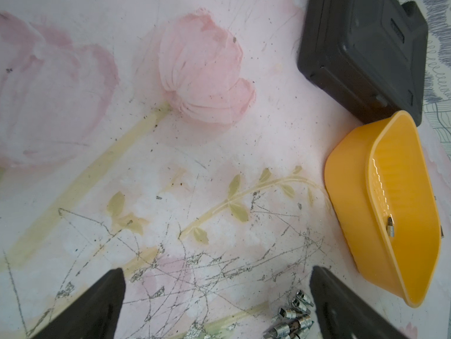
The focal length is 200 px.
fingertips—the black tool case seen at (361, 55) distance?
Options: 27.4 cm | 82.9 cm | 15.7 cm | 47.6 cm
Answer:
27.4 cm
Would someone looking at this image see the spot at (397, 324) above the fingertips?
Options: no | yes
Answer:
no
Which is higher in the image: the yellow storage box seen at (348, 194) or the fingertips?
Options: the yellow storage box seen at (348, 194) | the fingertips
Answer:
the yellow storage box seen at (348, 194)
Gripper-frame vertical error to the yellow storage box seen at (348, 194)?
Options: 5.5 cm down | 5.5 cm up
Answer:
5.5 cm down
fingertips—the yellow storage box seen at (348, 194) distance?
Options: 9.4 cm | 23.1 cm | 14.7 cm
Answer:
23.1 cm
